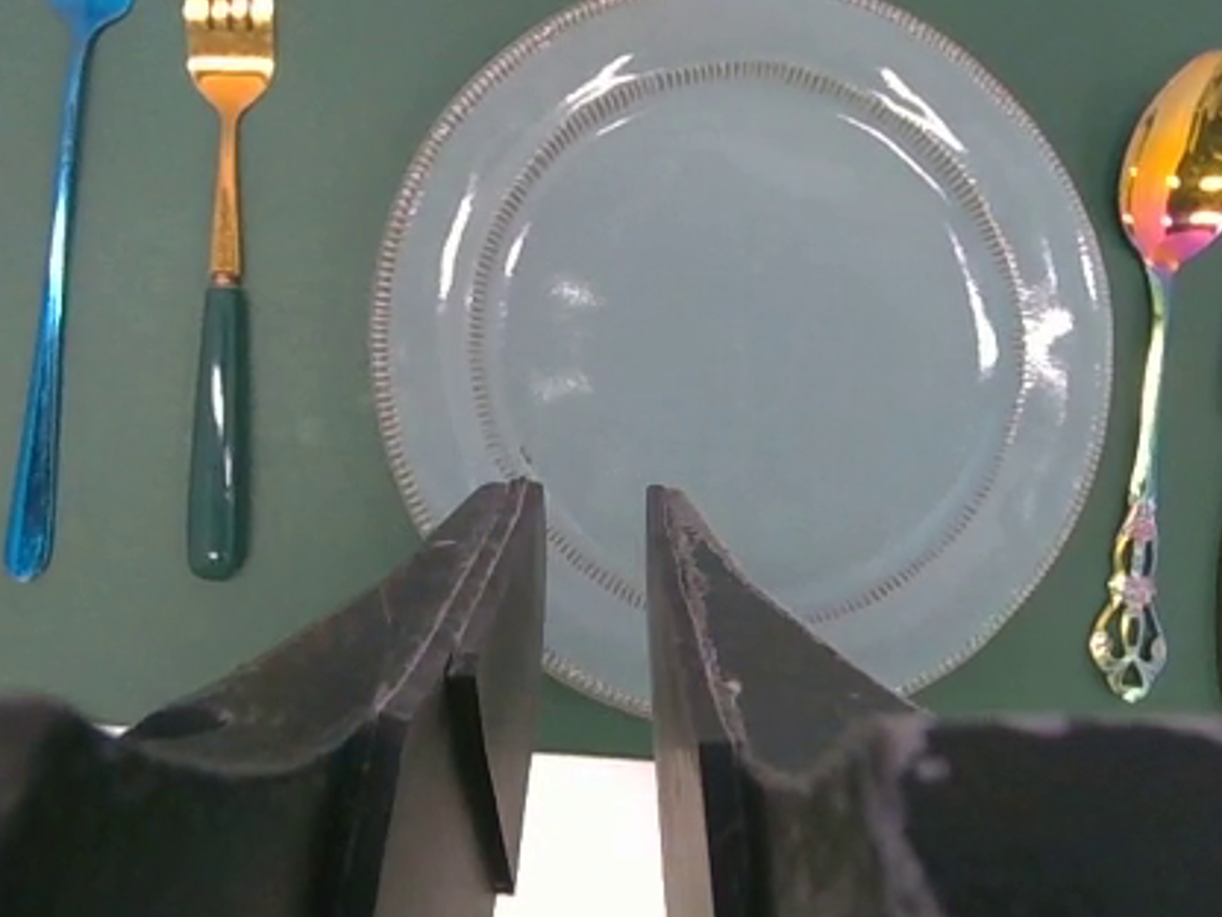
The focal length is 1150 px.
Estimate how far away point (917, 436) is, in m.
0.352
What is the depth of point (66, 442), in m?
0.322
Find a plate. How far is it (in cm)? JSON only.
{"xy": [762, 295], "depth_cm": 34.9}
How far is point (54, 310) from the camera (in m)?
0.322
